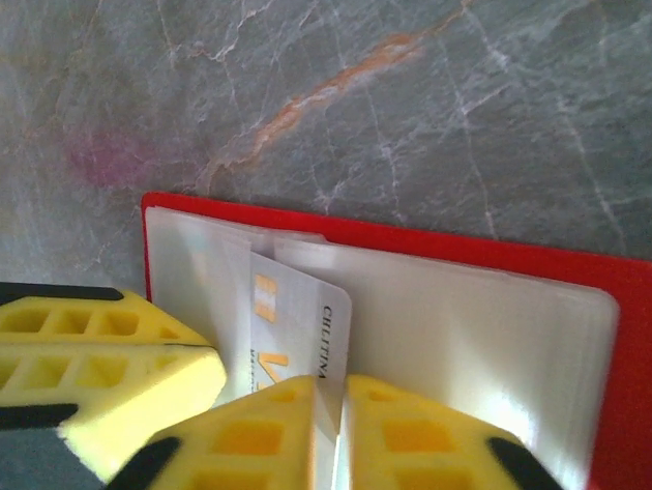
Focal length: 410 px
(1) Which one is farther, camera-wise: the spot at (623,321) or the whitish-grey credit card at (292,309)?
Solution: It's the whitish-grey credit card at (292,309).
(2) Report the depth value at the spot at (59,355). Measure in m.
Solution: Roughly 0.10 metres from the viewpoint.
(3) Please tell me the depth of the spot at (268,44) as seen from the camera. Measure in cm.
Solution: About 11 centimetres from the camera.
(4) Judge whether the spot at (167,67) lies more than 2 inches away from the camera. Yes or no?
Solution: yes
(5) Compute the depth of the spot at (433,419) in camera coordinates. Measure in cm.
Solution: The depth is 7 centimetres.
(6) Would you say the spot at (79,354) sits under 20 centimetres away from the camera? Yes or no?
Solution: yes
